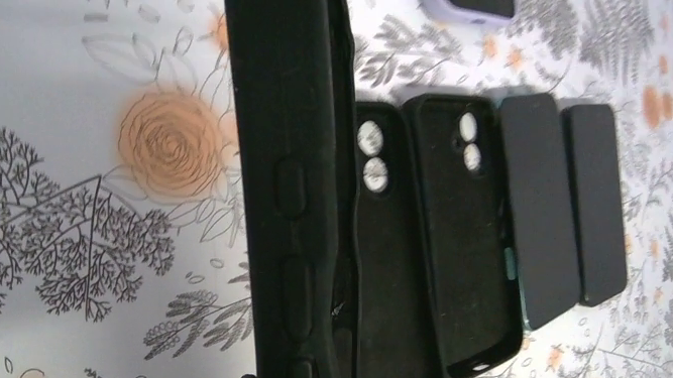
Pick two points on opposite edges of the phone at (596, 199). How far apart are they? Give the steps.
Real size ≈ 14.5 cm
Endpoints: (587, 105), (607, 298)
Size in pixels = √((607 - 587)² + (298 - 105)²) = 194 px
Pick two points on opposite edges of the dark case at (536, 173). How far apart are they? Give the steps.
Real size ≈ 14.5 cm
Endpoints: (528, 94), (553, 318)
Size in pixels = √((553 - 528)² + (318 - 94)²) = 225 px
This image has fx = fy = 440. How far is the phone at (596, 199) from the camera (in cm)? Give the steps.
Distance = focal length · real size / size in pixels = 440 · 14.5 / 194 = 32.9 cm
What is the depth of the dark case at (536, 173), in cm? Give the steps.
Distance = focal length · real size / size in pixels = 440 · 14.5 / 225 = 28.4 cm
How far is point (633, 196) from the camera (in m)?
0.38
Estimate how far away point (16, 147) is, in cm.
13.4
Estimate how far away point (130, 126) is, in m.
0.15
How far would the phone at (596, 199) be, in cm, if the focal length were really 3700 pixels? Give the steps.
Distance = focal length · real size / size in pixels = 3700 · 14.5 / 194 = 276.5 cm
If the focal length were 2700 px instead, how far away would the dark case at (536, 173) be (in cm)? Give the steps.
Distance = focal length · real size / size in pixels = 2700 · 14.5 / 225 = 174.0 cm
